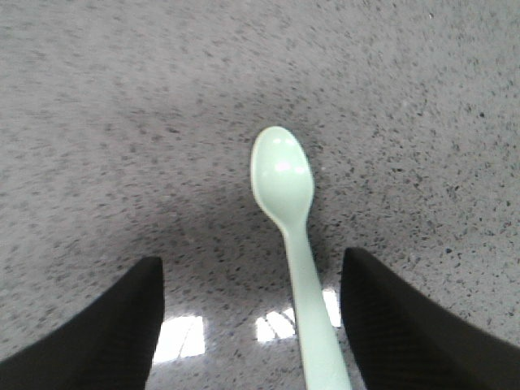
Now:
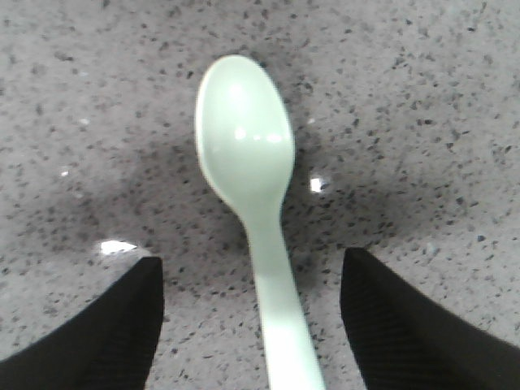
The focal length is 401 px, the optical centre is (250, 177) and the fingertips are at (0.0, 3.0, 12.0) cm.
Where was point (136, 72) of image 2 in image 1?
[214, 139]
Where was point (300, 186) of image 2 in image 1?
[318, 211]
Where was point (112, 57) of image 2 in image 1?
[201, 130]
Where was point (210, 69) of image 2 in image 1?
[259, 135]
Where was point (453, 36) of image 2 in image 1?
[409, 118]
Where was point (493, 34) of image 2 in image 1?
[434, 117]
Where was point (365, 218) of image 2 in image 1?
[364, 234]
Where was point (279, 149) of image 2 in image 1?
[303, 181]
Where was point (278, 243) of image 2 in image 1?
[305, 244]
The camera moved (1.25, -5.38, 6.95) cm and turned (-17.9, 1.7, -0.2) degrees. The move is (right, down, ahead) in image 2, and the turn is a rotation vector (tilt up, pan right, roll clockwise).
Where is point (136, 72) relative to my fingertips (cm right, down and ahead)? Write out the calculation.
In image 1: (214, 139)
Lens distortion: small
With the camera's turn undone = (214, 139) rotated by (17.9, -1.7, 0.2) degrees = (199, 4)
Disparity in y = 4 − 72 = -68 px
Pixels from centre = 4 − 177 = -173 px
Depth = (focal length × move down − pixels from centre × move ahead) / disparity = (401 × (-5.38) − (-173) × 6.95) / (-68) = (-2157.38 − (-1202.35)) / (-68) = -955.03 / (-68) = 14.0 cm
Right of the camera = (x − centre x) × depth / focal length = (136 − 250) × 14.0 / 401 = -4.0 cm
Down from the camera = (y − centre y) × depth / focal length = (72 − 177) × 14.0 / 401 = -3.7 cm
Offset = (right, down, depth) − fingertips = (-4.0, -3.7, 14.0) − (0.0, 3.0, 12.0) = (-4.0, -6.7, 2.0) cm
Is that point where the fingertips would close? no
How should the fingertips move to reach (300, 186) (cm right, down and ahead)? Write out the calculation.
In image 1: (318, 211)
Lens distortion: small
With the camera's turn undone = (318, 211) rotated by (17.9, -1.7, 0.2) degrees = (307, 84)
Disparity in y = 84 − 186 = -102 px
Pixels from centre = 84 − 177 = -93 px
Depth = (focal length × move down − pixels from centre × move ahead) / disparity = (401 × (-5.38) − (-93) × 6.95) / (-102) = (-2157.38 − (-646.35)) / (-102) = -1511.03 / (-102) = 14.8 cm
Right of the camera = (x − centre x) × depth / focal length = (300 − 250) × 14.8 / 401 = 1.8 cm
Down from the camera = (y − centre y) × depth / focal length = (186 − 177) × 14.8 / 401 = 0.3 cm
Offset = (right, down, depth) − fingertips = (1.8, 0.3, 14.8) − (0.0, 3.0, 12.0) = (1.8, -2.7, 2.8) cm
Is that point where the fingertips would close? no
